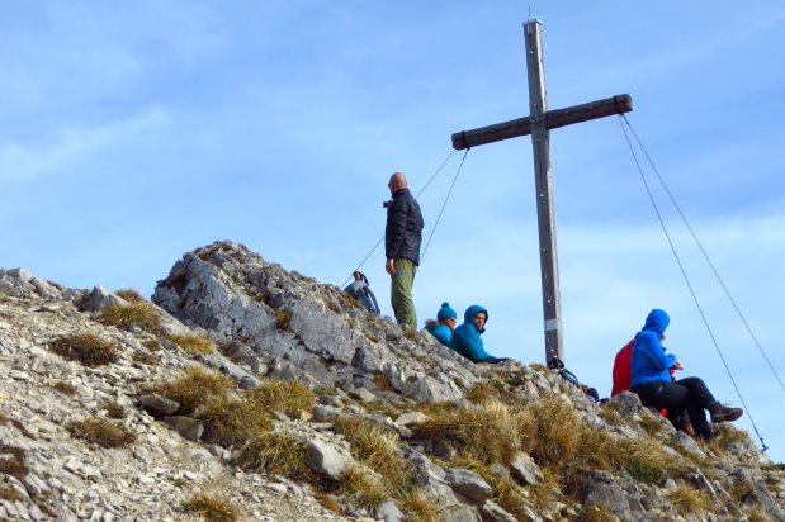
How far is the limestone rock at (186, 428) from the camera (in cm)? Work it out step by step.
Endpoints: (164, 417), (203, 433)
Actual span ≈ 40.0 cm
Span in the image = √((203 − 164)² + (433 − 417)²) = 42 px
Focal length ≈ 1280 px
Distance = focal length × actual span / span in the image = 1280 × 40.0 / 42 = 1219.0 cm
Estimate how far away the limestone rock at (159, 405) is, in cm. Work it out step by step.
Endpoints: (139, 397), (176, 412)
Actual span ≈ 39.1 cm
Span in the image = √((176 − 139)² + (412 − 397)²) = 40 px
Distance = focal length × actual span / span in the image = 1280 × 39.1 / 40 = 1251.2 cm
